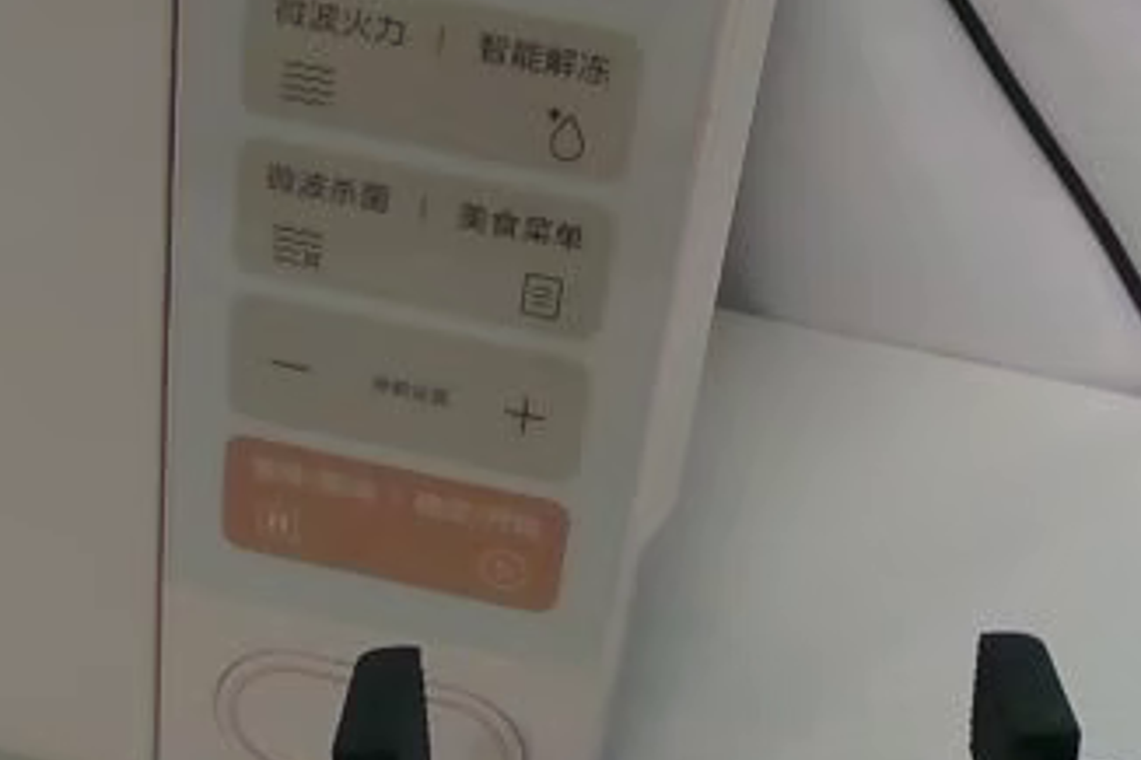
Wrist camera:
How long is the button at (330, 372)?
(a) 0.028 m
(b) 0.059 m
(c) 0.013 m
(b) 0.059 m
